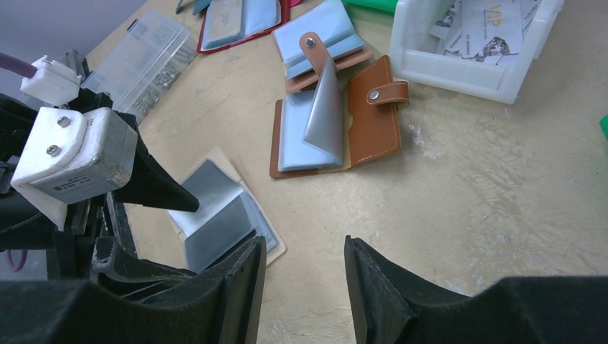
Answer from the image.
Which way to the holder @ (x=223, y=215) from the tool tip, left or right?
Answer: Left, no doubt.
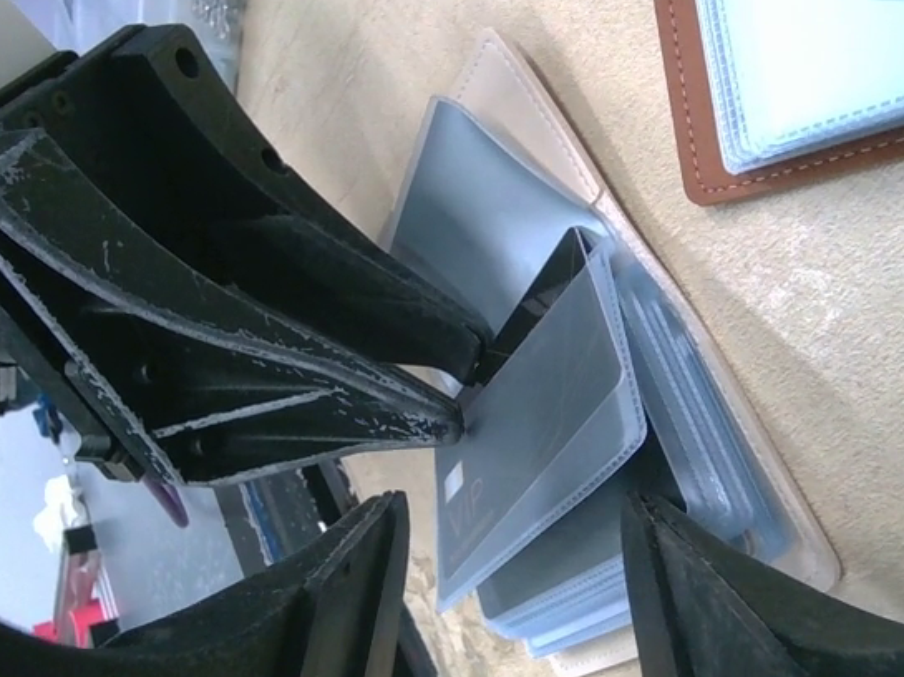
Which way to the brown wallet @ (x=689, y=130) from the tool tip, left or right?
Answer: Right, no doubt.
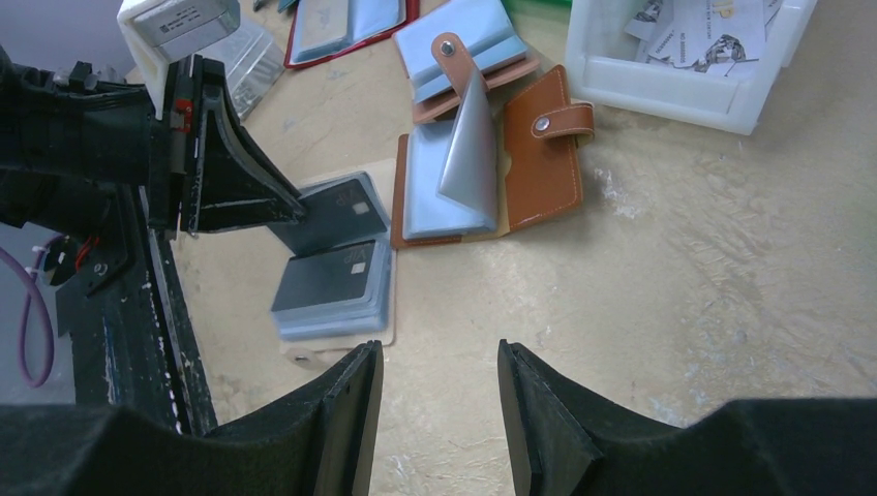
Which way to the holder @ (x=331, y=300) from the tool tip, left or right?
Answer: Left, no doubt.
